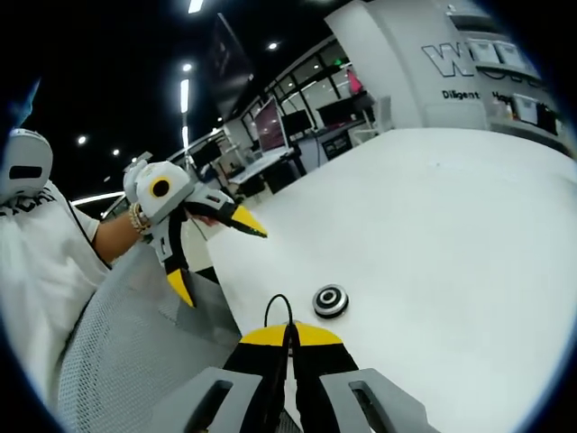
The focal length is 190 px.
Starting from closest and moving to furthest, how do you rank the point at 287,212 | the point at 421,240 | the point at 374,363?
the point at 374,363 → the point at 421,240 → the point at 287,212

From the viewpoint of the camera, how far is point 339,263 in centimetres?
27.9

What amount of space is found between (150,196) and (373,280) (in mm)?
305

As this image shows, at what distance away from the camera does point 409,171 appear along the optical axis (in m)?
0.417

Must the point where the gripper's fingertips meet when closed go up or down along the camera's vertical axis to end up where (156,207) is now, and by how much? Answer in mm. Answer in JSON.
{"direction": "up", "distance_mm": 89}

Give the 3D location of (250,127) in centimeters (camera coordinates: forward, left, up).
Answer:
(480.9, 116.2, 286.4)

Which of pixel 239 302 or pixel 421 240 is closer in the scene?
pixel 421 240

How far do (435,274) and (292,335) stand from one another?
0.200 meters

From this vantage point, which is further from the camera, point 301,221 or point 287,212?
point 287,212

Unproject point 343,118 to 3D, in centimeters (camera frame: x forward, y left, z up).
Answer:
(250.9, -79.7, 168.5)

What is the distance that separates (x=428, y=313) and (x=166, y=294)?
0.351m

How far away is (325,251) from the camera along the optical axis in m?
0.317

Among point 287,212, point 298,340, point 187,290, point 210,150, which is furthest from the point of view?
point 210,150

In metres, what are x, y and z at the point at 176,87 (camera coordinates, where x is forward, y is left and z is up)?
(2.074, 1.893, 2.317)

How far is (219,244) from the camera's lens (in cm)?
53.0

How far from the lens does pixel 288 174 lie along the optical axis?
2.449 meters

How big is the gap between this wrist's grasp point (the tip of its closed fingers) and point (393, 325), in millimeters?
120

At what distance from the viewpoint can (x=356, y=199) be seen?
1.356 ft

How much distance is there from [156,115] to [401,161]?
3970 mm

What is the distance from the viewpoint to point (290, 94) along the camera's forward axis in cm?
340.0

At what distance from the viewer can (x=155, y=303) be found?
8.11 inches

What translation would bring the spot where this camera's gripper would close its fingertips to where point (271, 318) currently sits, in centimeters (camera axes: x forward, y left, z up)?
(11.7, 3.1, -6.3)

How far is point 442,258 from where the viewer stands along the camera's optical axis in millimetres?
194

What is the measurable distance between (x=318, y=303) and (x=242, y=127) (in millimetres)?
5666

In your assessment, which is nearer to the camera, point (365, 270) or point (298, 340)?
point (298, 340)

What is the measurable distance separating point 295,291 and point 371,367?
0.157 meters

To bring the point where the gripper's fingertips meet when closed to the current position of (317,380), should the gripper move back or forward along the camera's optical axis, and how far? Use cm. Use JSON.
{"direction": "back", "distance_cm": 7.4}
